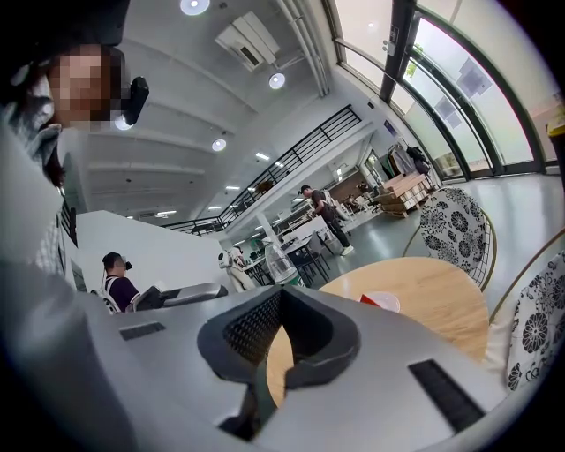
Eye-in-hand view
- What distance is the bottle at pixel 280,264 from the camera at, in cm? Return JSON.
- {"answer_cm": 41.6}
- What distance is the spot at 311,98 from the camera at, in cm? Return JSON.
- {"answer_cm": 361.7}
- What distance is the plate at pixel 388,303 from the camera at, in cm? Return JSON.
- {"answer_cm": 26.1}
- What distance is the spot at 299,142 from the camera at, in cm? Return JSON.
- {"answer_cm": 421.8}
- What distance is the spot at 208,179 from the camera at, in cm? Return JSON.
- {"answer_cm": 561.3}
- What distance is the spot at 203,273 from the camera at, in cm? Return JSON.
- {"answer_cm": 310.2}
